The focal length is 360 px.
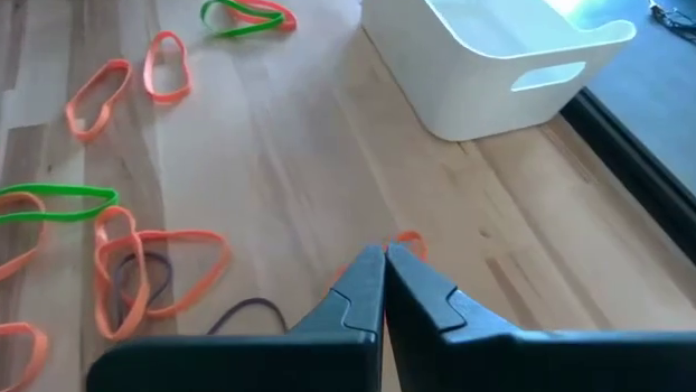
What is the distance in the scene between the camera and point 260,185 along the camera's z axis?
0.24 metres

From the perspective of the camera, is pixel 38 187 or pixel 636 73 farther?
pixel 636 73

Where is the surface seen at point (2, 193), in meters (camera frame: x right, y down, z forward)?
(-0.198, -0.002, 0.209)

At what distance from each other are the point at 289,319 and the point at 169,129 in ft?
0.52

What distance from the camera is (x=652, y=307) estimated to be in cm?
21.8

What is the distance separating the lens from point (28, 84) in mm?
263

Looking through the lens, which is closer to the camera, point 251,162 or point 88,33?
point 251,162

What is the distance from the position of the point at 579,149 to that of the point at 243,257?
26.8 cm

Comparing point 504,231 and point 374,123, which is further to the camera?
point 374,123

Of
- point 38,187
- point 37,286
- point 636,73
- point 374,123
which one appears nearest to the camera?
point 37,286

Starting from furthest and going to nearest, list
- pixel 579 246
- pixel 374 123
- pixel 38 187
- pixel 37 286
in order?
pixel 374 123
pixel 579 246
pixel 38 187
pixel 37 286

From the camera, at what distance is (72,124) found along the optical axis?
244 millimetres

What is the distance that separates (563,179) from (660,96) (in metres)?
2.09

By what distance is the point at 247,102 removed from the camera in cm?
27.6

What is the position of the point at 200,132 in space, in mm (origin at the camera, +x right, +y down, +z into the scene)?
(-103, -45, 256)

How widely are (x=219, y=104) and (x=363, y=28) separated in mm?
161

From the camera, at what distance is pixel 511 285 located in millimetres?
217

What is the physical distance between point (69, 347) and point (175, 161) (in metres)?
0.12

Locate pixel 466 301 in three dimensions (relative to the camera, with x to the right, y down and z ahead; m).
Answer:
(0.022, 0.020, 0.068)

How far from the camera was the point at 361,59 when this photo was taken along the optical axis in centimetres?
31.9

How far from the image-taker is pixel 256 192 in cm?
23.3

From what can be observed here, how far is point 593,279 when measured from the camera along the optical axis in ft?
0.73

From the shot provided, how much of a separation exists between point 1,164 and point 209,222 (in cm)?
13.6
